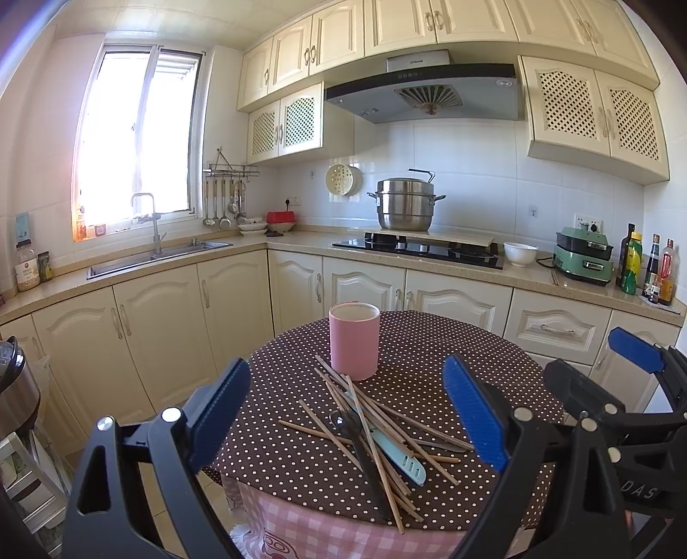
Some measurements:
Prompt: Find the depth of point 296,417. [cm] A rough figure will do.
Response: 33 centimetres

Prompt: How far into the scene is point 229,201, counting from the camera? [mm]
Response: 1728 millimetres

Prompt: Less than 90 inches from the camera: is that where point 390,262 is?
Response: yes

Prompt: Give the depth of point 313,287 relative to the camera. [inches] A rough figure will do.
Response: 51 inches

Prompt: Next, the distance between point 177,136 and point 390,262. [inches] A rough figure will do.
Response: 66 inches

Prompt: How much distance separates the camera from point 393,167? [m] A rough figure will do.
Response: 1.48 metres

